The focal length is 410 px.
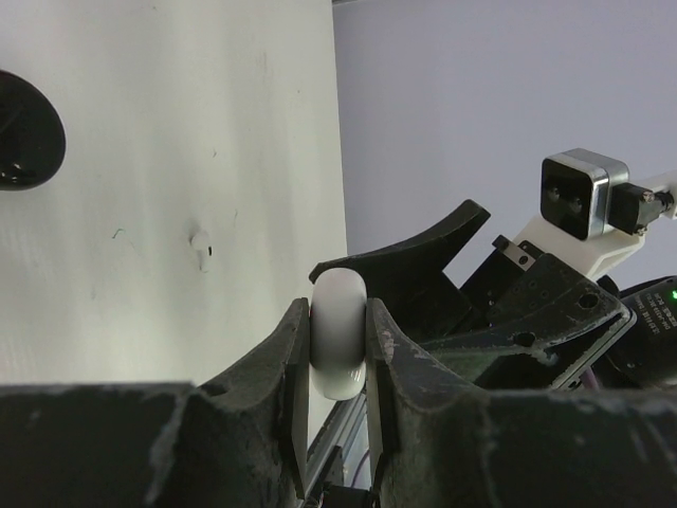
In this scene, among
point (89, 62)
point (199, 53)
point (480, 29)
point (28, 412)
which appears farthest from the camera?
point (480, 29)

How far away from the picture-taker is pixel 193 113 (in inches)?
12.39

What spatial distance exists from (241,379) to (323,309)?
2.36 inches

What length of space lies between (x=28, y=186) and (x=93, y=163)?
53mm

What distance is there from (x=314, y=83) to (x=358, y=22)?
227 millimetres

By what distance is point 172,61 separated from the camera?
29.2cm

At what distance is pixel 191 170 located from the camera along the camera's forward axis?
0.312 metres

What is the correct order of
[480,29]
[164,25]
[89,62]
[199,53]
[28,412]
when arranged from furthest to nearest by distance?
[480,29]
[199,53]
[164,25]
[89,62]
[28,412]

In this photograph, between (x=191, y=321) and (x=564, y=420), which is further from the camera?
(x=191, y=321)

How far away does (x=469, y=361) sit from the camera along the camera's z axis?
0.183m

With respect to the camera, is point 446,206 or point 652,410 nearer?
point 652,410

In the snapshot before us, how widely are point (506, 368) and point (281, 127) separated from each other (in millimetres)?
375

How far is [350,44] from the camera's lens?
0.735m

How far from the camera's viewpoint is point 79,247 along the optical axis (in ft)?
0.712

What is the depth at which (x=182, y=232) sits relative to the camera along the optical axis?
0.981 ft

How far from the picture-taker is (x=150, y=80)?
271 mm

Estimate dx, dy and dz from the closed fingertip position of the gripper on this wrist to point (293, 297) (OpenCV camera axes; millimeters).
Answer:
(-59, 34, 346)

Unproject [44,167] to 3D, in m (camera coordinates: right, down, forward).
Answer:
(-0.133, -0.038, 0.181)

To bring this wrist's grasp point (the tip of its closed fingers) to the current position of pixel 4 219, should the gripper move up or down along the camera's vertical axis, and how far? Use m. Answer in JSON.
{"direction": "up", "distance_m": 0.034}

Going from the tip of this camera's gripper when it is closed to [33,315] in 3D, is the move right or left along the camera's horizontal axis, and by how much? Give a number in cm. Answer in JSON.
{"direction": "left", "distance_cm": 14.5}

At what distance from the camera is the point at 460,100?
0.701 meters

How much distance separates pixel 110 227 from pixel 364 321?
0.595 feet

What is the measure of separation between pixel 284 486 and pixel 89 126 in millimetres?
234

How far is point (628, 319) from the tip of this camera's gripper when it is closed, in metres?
0.130

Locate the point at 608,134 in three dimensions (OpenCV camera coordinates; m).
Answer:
(0.419, -0.188, 0.649)

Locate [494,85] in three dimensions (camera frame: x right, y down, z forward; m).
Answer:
(0.249, -0.280, 0.683)

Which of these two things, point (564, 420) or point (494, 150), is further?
point (494, 150)
